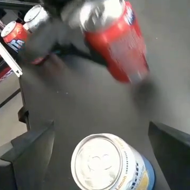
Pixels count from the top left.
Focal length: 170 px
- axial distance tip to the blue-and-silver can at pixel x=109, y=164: 0.03 meters
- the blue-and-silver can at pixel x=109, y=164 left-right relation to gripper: right
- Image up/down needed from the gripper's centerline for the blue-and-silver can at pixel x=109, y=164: down
